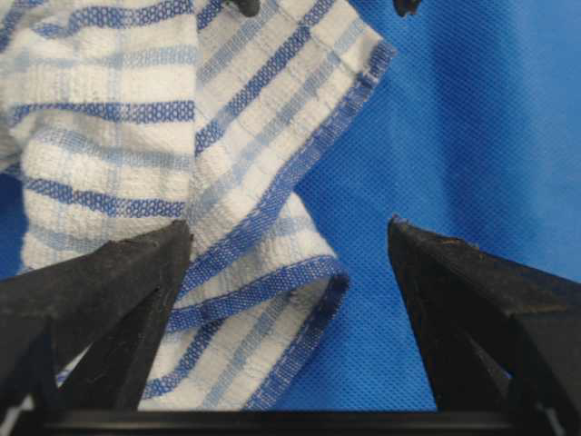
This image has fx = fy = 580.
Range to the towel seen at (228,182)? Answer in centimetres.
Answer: 16.6cm
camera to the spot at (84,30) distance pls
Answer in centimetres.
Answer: 15.6cm
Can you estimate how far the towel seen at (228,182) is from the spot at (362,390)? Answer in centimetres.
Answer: 7.4cm
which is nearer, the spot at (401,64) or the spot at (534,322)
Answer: the spot at (534,322)
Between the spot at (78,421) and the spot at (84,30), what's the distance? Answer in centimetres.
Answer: 10.6cm
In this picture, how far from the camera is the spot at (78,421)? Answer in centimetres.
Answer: 9.4cm
